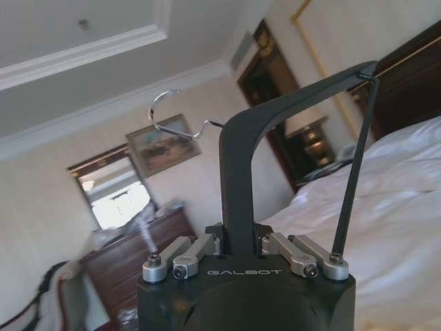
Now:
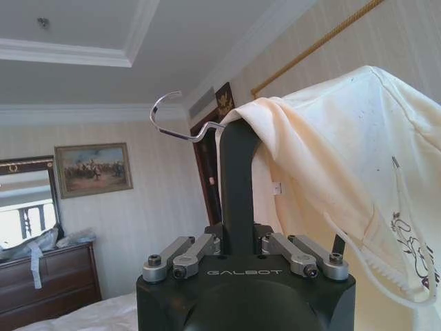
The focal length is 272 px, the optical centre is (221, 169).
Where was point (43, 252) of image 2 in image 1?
[149, 223]
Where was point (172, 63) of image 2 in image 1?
[203, 19]
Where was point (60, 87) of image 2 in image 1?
[113, 80]
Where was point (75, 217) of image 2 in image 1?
[161, 190]
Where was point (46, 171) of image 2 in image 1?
[126, 158]
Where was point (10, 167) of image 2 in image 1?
[98, 162]
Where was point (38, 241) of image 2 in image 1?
[142, 215]
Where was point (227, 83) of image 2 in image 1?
[263, 21]
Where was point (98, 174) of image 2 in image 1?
[168, 149]
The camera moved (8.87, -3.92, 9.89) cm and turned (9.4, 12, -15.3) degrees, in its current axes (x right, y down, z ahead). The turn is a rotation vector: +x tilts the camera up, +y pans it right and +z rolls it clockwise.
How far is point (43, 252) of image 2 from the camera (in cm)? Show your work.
Match in image 1: (149, 223)
Lens distortion: small
Without the rotation = (149, 223) rotated by (-9.4, -12, 15.3) degrees = (59, 246)
Shift in x = 59 − 43 = 16 px
Pixels from centre = 59 − 221 = -162 px
Depth = (focal length × move right − pixels from centre × move ahead) / shift = (272 × 8.87 − (-162) × 9.89) / 16 = (2412.64 − (-1602.18)) / 16 = 4014.82 / 16 = 250.9 cm
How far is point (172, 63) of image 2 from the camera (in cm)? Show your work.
Match in image 1: (203, 19)
Lens distortion: small
Without the rotation = (203, 19) rotated by (-9.4, -12, 15.3) degrees = (181, 63)
Shift in x = 181 − 172 = 9 px, too small to triangulate
Estimated depth ≈ 288.5 cm
